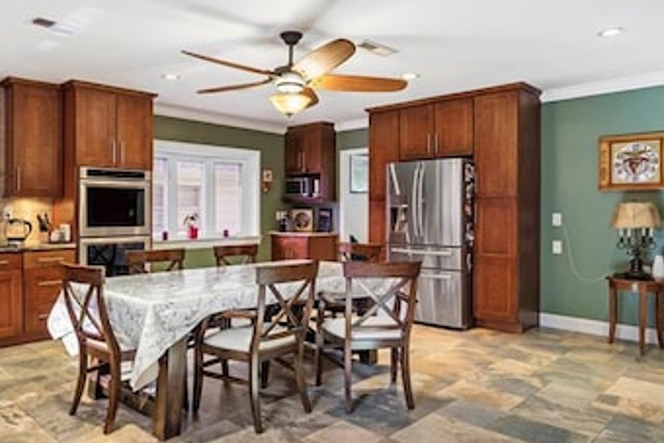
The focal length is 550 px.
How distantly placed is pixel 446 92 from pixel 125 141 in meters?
3.16

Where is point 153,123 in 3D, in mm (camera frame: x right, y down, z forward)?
(-1907, -1042, 5670)

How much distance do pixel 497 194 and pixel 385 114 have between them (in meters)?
1.56

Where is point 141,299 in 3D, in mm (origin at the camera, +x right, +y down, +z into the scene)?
(-978, 396, 2756)

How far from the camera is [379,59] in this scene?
4216 mm

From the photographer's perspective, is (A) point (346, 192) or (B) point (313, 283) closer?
(B) point (313, 283)

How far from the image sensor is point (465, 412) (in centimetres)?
327

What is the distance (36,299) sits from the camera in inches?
181

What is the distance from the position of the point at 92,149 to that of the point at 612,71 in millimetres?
4612

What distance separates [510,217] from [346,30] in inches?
103

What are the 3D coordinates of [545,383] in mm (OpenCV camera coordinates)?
(1426, 1084, 3826)

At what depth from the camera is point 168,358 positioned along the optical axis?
286cm

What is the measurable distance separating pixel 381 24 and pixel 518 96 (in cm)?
223

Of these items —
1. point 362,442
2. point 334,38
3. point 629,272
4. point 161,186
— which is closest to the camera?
point 362,442

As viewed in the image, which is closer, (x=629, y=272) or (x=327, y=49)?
(x=327, y=49)

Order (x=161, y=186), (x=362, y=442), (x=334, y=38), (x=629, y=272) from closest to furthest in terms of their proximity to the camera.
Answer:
(x=362, y=442), (x=334, y=38), (x=629, y=272), (x=161, y=186)

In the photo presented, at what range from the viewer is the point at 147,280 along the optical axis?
336cm

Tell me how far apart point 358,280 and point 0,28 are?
2852 millimetres

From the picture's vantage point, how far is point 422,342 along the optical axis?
4888mm

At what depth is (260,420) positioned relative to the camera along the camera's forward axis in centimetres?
295

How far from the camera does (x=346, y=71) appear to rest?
4.65m

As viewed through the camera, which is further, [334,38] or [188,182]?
[188,182]

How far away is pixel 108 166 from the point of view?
5.03 meters
